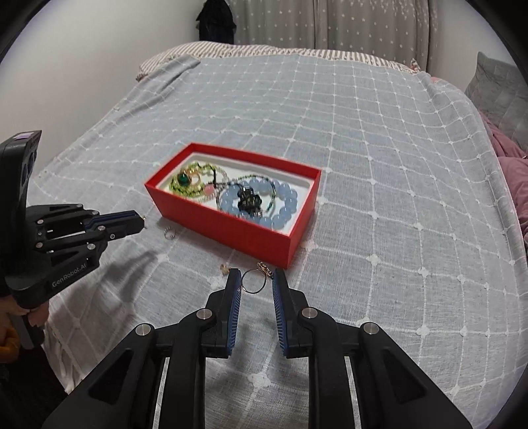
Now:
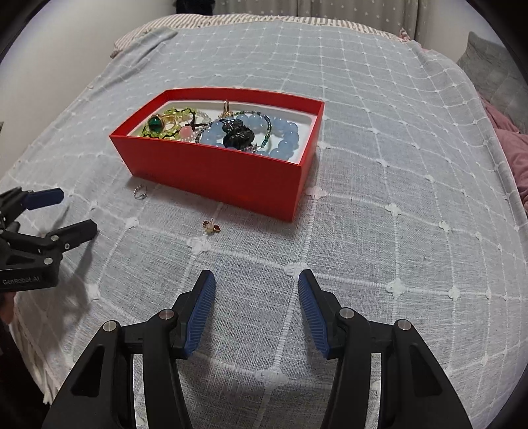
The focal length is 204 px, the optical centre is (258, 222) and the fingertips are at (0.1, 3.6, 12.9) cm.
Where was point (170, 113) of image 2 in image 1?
[195, 167]
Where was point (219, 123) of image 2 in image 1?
[235, 187]
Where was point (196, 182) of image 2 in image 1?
[216, 234]
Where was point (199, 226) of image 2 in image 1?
[217, 268]
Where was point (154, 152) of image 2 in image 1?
[182, 207]
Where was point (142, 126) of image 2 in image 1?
[171, 177]
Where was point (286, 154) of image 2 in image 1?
[284, 219]
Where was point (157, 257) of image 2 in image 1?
[184, 288]
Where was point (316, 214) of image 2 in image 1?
[306, 264]
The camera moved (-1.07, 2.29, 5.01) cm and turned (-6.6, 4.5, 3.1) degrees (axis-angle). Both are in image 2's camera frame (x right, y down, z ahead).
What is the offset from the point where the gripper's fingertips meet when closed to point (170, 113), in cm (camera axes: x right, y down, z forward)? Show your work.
Same point in image 1: (195, 167)
Lens distortion: too large to triangulate
Estimated depth ≈ 17.6 cm
Right of the camera ≈ -9.2 cm
Down from the camera ≈ -11.4 cm
Offset = (right, down, depth) − fingertips = (-9.2, -11.4, 17.6) − (0.1, 3.6, 12.9) = (-9.3, -15.0, 4.7) cm
Would closing now pinch that exact spot? no
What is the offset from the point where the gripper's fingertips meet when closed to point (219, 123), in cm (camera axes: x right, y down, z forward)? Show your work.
Same point in image 1: (235, 187)
Lens distortion: too large to triangulate
Estimated depth ≈ 15.5 cm
Right of the camera ≈ -3.3 cm
Down from the camera ≈ -8.3 cm
Offset = (right, down, depth) − fingertips = (-3.3, -8.3, 15.5) − (0.1, 3.6, 12.9) = (-3.4, -11.9, 2.6) cm
Would closing now pinch that exact spot? no
